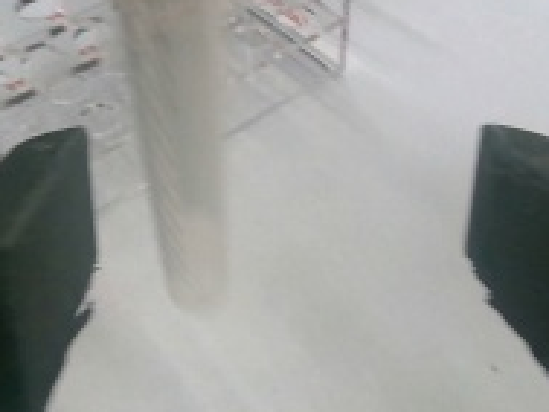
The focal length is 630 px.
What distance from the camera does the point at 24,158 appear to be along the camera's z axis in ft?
0.288

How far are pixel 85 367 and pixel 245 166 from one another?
9.9 centimetres

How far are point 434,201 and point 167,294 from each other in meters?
0.105

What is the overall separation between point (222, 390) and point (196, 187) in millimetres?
97

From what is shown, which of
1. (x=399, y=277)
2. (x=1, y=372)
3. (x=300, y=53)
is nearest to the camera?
(x=1, y=372)

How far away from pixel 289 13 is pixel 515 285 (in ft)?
0.662

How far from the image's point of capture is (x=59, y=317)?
8.3 centimetres

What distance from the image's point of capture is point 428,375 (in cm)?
19.9

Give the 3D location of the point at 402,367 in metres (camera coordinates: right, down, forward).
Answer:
(0.039, 0.050, 0.201)

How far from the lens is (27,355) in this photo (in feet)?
0.239

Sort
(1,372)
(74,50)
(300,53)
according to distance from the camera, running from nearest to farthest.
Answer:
(1,372) < (74,50) < (300,53)

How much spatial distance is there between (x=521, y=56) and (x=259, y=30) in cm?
12.1

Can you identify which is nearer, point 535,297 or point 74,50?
point 535,297

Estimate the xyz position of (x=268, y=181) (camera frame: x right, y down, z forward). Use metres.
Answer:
(-0.003, -0.010, 0.249)

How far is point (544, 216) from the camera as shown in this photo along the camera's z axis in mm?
84

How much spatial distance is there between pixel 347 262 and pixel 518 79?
0.125m

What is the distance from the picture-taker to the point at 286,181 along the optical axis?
0.817ft

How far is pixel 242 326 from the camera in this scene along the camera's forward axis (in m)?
0.211

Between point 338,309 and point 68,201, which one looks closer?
point 68,201

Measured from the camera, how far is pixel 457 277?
0.221 metres

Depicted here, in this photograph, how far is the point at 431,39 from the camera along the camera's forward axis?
0.302 m

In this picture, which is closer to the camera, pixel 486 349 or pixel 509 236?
pixel 509 236

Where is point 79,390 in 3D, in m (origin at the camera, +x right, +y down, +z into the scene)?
(-0.061, 0.058, 0.198)
